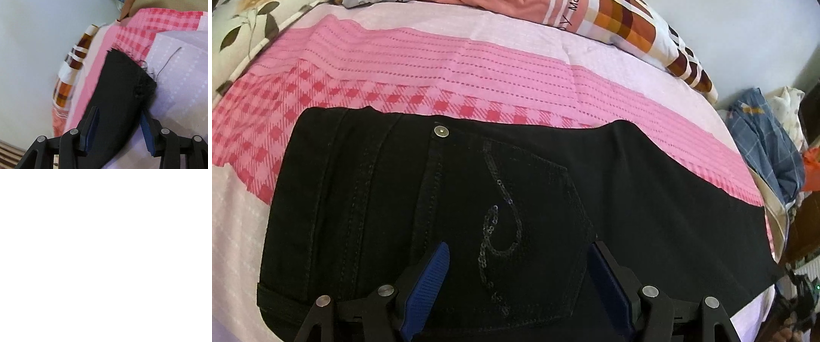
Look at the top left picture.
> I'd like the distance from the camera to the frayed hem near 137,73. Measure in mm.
Around 150 mm.
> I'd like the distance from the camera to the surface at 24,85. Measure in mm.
Around 762 mm.
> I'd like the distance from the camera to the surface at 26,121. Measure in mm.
Around 915 mm.
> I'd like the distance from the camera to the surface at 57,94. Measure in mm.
Around 714 mm.
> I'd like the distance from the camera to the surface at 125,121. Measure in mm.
Around 140 mm.
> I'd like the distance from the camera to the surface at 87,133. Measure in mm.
Around 80 mm.
